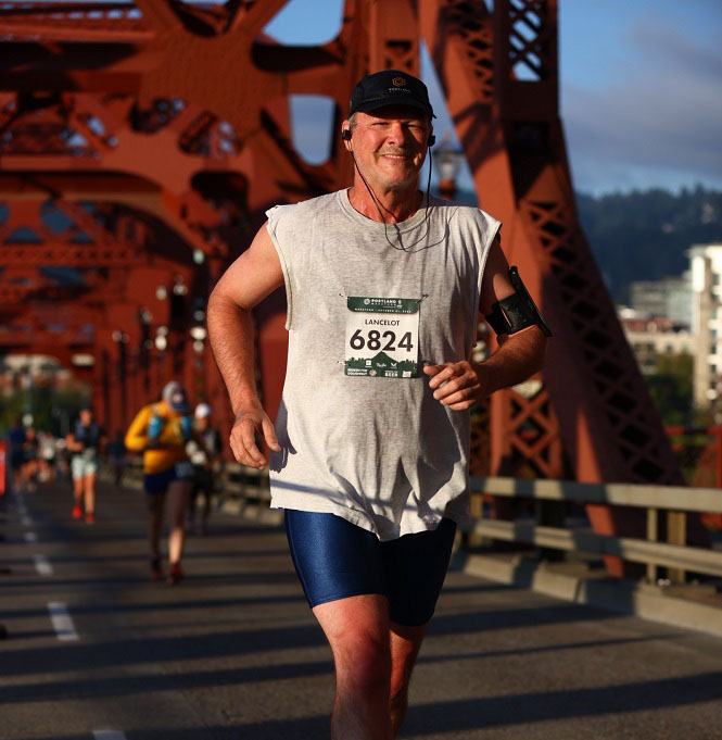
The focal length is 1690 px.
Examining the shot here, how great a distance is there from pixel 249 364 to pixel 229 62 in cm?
1539

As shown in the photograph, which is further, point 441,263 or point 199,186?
point 199,186

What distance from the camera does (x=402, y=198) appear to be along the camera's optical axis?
4711mm

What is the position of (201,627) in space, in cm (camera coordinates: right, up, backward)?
(-102, -165, -1081)

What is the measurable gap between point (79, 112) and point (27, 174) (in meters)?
4.24

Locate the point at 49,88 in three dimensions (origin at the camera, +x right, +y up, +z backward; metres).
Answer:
(-3.83, 3.46, -20.73)

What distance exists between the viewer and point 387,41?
15.9 meters

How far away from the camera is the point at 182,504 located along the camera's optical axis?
14172 millimetres

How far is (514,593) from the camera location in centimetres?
1298

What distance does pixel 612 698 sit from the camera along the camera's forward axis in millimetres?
7867

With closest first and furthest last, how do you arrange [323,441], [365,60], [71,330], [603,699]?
[323,441] → [603,699] → [365,60] → [71,330]

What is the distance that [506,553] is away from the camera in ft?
50.1

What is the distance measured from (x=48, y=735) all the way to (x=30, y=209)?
40.5 m

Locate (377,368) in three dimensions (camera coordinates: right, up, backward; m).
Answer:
(0.04, 0.00, -4.54)

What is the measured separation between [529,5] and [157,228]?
2637cm

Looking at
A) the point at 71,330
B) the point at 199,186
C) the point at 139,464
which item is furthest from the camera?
the point at 71,330

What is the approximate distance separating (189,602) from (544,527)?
9.55ft

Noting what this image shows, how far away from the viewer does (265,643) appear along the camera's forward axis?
9953mm

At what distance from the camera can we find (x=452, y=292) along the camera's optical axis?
4668 mm

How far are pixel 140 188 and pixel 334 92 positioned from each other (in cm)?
964

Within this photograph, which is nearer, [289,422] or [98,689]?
[289,422]

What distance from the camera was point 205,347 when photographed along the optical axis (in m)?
38.2
